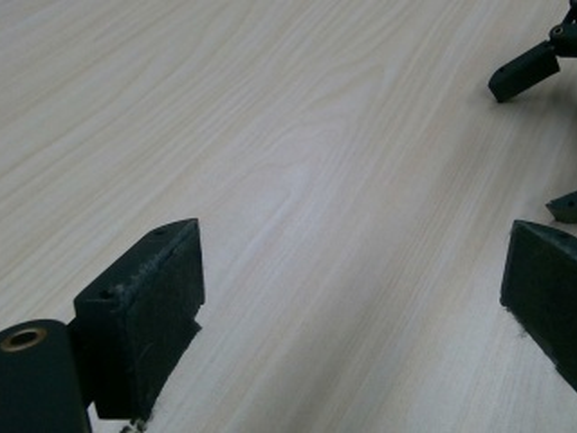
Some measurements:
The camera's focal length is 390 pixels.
1. Given 0.3 m, is pixel (280, 307) nearer the camera than that?
Yes
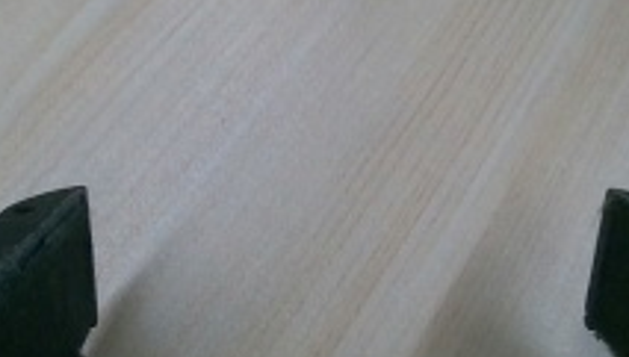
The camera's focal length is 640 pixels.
2. Given 0.046 m, is pixel (113, 349) nearer the camera than that?
No
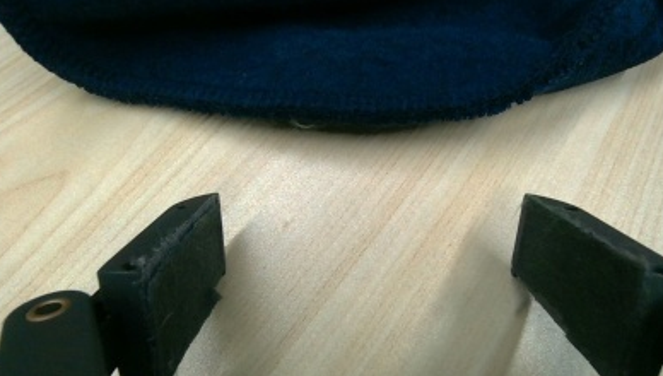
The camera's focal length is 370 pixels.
3. Given 0.25 m, is pixel (335, 178) nearer the camera than that?
Yes
